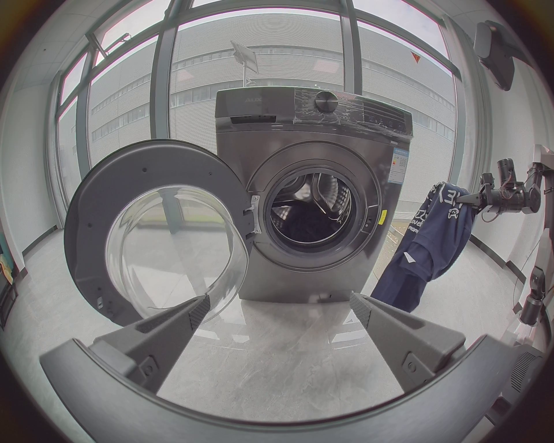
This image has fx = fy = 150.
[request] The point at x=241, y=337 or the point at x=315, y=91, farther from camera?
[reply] the point at x=241, y=337
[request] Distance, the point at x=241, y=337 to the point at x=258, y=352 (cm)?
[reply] 9.4 centimeters
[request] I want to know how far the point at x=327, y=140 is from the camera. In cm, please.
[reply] 35.9 centimeters
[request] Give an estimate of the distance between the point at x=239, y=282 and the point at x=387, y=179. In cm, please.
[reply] 50.9 centimeters
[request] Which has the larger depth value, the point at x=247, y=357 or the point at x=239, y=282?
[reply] the point at x=247, y=357
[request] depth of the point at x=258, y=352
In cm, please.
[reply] 46.2 centimeters
